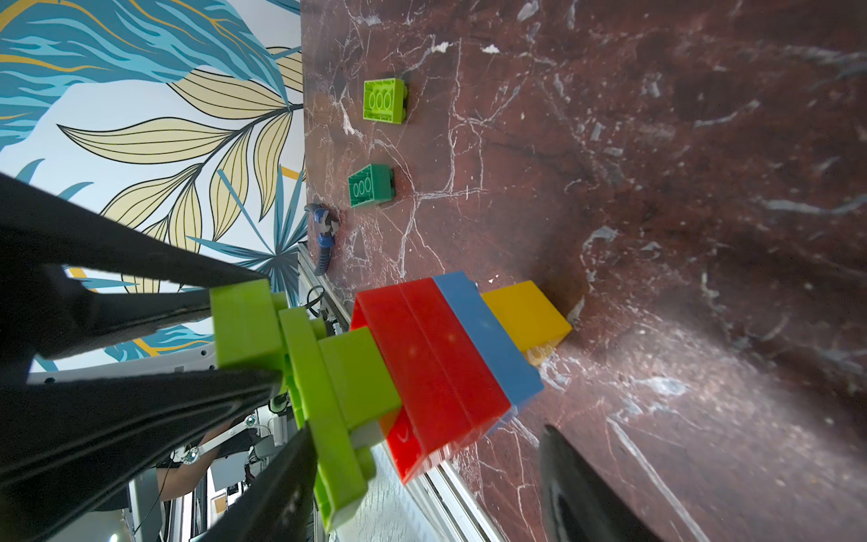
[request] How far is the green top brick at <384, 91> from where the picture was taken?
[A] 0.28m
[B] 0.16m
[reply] A
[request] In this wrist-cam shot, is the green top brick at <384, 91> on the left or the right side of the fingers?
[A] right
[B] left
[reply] B
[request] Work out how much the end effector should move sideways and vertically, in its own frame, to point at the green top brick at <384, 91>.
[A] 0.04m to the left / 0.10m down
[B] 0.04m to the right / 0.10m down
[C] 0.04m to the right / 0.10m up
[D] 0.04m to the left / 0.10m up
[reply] D
